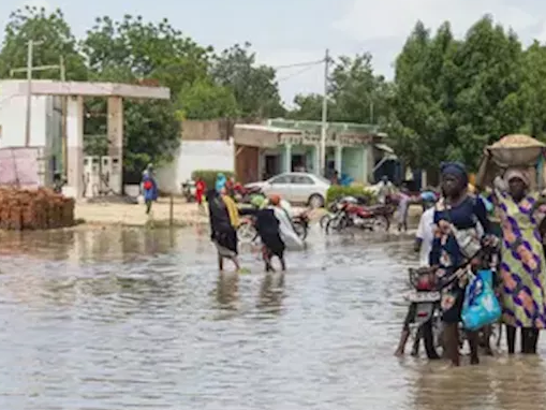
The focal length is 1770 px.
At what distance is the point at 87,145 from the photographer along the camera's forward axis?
3193 inches

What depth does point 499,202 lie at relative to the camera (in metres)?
15.1

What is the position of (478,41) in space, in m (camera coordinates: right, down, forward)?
(8.51, -6.78, 73.03)

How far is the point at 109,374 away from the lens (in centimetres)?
1491

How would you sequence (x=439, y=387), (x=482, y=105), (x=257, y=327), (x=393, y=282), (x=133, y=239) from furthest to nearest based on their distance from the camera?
(x=482, y=105) > (x=133, y=239) > (x=393, y=282) > (x=257, y=327) > (x=439, y=387)

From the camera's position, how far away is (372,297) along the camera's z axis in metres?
23.5

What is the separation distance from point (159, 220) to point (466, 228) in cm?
3830

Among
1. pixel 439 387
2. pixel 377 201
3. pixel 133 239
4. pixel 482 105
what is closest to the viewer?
pixel 439 387

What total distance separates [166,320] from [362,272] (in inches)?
387

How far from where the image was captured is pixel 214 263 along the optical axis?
32.2 metres

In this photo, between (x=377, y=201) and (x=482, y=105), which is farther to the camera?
(x=482, y=105)

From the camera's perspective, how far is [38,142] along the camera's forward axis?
76.3 meters

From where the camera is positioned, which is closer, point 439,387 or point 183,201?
point 439,387

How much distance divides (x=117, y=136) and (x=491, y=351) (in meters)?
55.9

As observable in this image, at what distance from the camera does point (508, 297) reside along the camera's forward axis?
601 inches

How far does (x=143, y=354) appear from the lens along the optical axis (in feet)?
54.0

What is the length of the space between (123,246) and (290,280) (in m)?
12.2

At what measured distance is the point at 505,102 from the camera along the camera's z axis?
72.9 metres

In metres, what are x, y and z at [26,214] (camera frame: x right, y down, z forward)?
(-6.23, 0.24, 45.62)

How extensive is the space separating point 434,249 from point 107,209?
155 ft

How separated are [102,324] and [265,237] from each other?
9811 mm

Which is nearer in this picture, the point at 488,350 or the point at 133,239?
the point at 488,350

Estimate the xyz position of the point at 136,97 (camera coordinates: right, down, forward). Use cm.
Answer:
(-535, -425, 7076)
